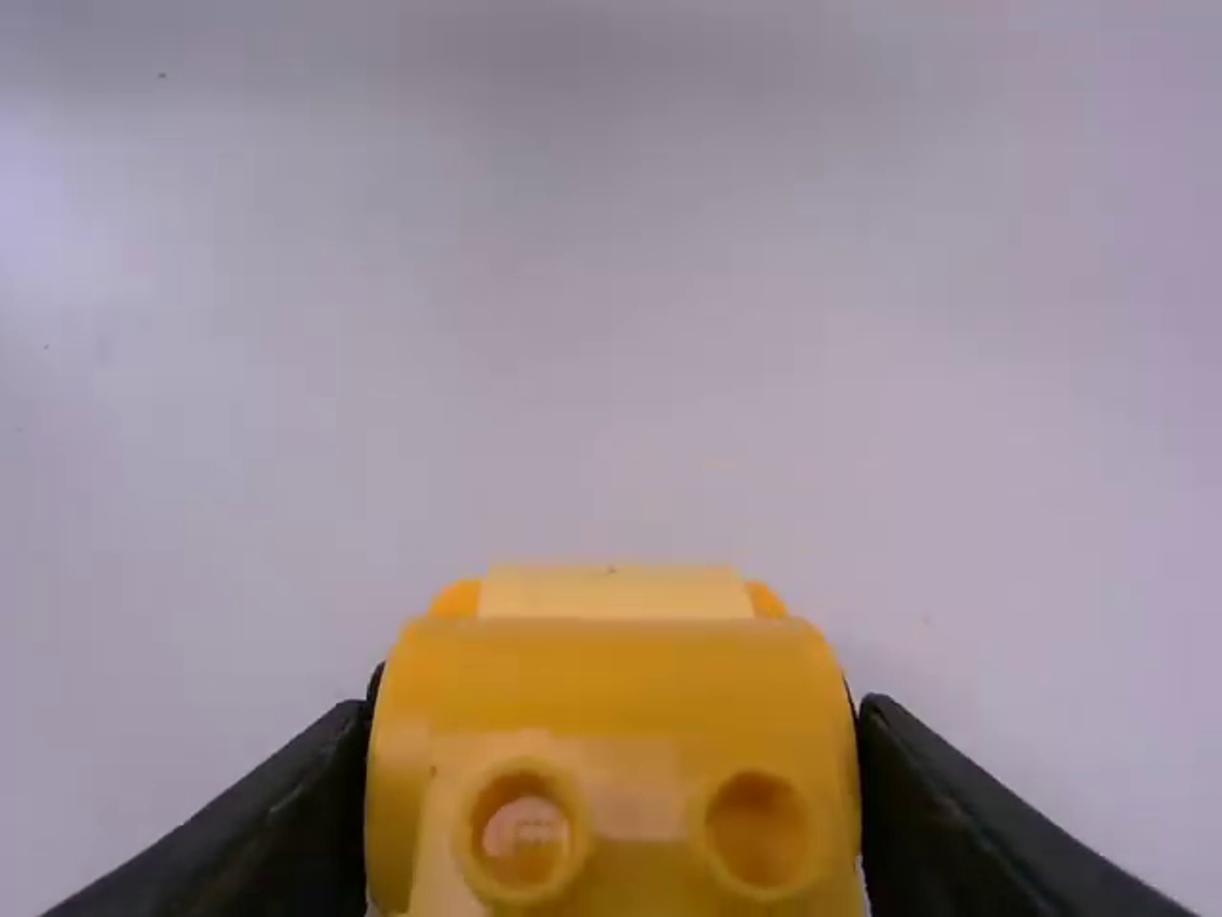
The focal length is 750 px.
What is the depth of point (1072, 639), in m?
0.128
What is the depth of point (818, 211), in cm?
19.3
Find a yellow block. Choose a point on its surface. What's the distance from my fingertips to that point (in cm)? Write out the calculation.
Where the fingertips would meet: at (618, 742), depth ~ 9.5 cm
Yellow block: at (604, 740), depth ~ 7.3 cm
Ahead = object depth - fingertip depth = 7.3 - 9.5 = -2.2 cm
Right of the fingertips ~ -0.2 cm
Down from the fingertips ~ -0.8 cm
Distance = sqrt(ahead**2 + right**2 + down**2) = sqrt((-2.2)**2 + (-0.2)**2 + (-0.8)**2) = 2.3 cm
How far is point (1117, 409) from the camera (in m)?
0.158
